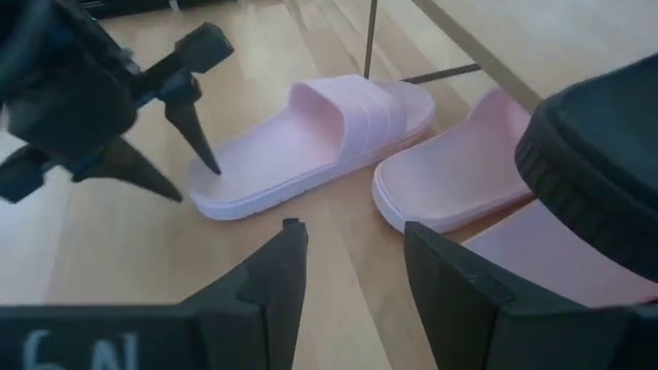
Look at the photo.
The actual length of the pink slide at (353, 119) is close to 26 centimeters.
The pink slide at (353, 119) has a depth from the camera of 29 centimeters.
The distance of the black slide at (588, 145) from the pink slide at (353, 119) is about 21 centimeters.
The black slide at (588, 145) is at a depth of 9 centimeters.
